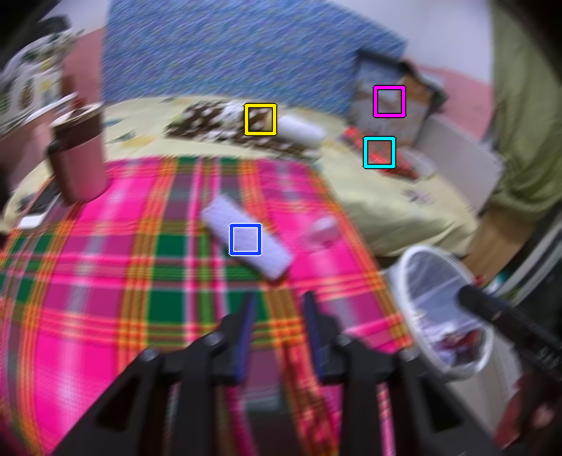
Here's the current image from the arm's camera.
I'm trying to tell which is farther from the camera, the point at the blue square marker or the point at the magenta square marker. The point at the magenta square marker
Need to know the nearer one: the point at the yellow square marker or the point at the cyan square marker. The point at the yellow square marker
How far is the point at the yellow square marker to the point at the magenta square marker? Approx. 77.8 cm
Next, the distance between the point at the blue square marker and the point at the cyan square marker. Approx. 83.2 cm
